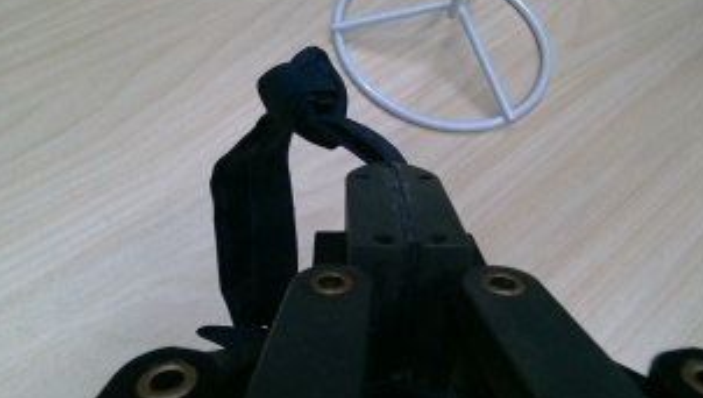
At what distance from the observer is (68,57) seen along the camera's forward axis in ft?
0.90

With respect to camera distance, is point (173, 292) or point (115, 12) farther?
point (115, 12)

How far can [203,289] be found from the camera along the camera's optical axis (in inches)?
9.04

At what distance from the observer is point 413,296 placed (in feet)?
0.29

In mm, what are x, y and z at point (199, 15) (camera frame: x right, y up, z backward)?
(-90, 109, -301)

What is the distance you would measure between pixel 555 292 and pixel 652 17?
0.23m

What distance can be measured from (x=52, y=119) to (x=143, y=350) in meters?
0.13

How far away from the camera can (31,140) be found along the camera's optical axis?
9.87 inches

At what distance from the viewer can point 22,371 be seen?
0.20 metres

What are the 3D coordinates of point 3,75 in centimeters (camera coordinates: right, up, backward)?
(-18.2, 6.5, -26.5)

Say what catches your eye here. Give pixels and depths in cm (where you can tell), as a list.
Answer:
- worktop (36, 103): 26.0 cm
- stand (438, 43): 31.7 cm
- dark band (257, 196)

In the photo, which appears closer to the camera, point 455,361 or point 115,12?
point 455,361

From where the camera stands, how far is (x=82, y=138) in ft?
0.84

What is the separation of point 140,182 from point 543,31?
10.35 inches

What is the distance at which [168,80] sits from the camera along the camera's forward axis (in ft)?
0.91

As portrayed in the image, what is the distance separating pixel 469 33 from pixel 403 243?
0.25m

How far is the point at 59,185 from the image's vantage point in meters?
0.24

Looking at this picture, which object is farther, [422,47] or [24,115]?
[422,47]
